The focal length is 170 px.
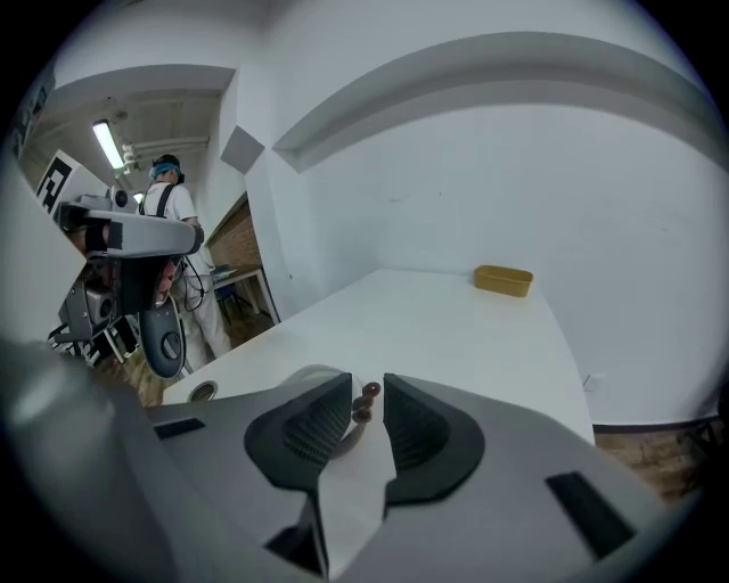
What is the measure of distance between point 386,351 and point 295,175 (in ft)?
3.546

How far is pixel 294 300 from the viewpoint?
1.043 m

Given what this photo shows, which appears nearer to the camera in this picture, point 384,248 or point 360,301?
point 360,301

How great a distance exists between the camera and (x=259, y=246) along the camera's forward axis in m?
1.133

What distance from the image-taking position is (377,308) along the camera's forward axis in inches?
17.74

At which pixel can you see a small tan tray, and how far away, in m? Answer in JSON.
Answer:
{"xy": [504, 279], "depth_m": 0.399}

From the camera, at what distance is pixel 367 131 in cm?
57.9

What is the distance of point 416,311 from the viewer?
1.345 ft

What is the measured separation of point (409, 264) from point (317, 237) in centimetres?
59.6

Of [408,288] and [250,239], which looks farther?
[250,239]

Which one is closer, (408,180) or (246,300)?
(408,180)

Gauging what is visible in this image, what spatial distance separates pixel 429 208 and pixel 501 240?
0.271 meters

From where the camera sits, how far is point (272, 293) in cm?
124.4

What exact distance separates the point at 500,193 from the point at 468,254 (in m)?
0.230

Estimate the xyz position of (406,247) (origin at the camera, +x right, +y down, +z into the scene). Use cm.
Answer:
(16.2, -17.2, 68.6)

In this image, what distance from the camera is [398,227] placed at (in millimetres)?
674

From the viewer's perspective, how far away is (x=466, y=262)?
0.562 m

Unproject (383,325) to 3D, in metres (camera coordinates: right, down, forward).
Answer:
(0.037, 0.080, 0.376)
